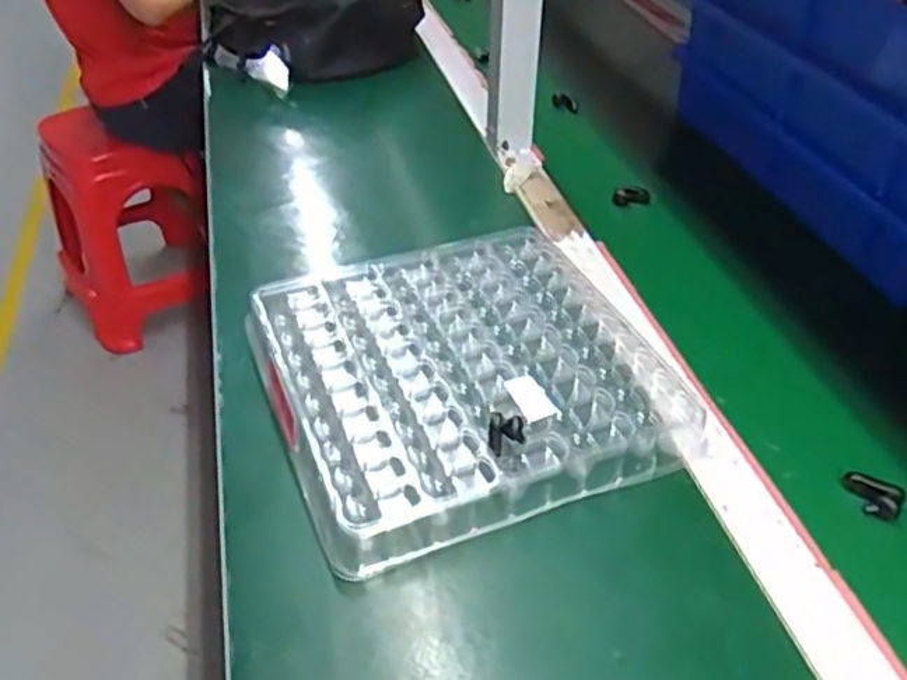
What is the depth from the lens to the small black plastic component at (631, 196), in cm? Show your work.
Edge pixels: (611, 197), (651, 197)
Physical size across the line of sight: about 3.9 cm
Size in pixels = 651 - 611 = 40 px
Focal length: about 800 px
Distance = focal length * physical size / size in pixels = 800 * 3.9 / 40 = 78.0 cm
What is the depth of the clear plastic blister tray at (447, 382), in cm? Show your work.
Edge pixels: (303, 502), (675, 370)
Physical size across the line of sight: about 28.8 cm
Size in pixels = sqrt((675 - 303)^2 + (502 - 370)^2) = 395 px
Distance = focal length * physical size / size in pixels = 800 * 28.8 / 395 = 58.3 cm
